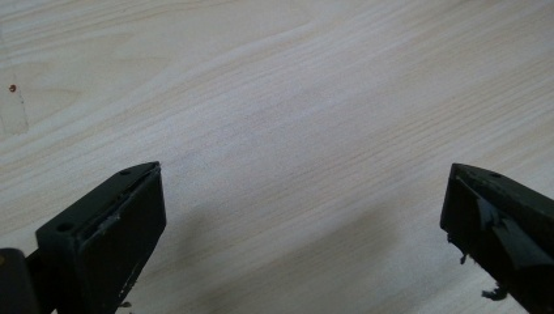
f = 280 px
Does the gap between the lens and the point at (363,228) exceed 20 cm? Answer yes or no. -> No.
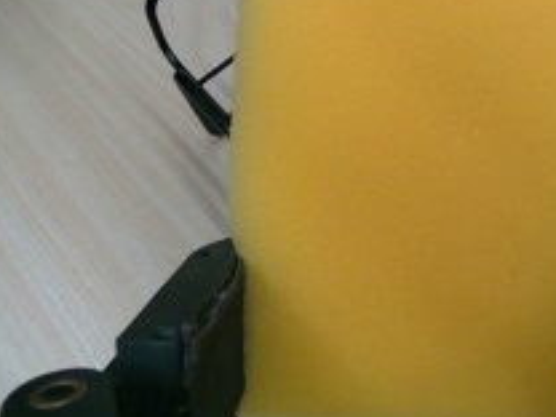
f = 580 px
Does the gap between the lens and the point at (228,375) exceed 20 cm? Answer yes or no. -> No.
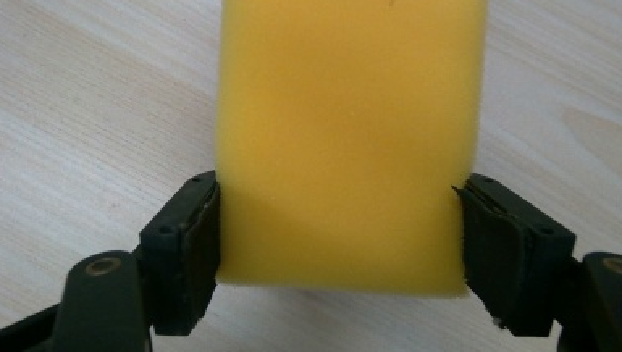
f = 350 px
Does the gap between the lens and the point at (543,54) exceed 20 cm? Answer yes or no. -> No.
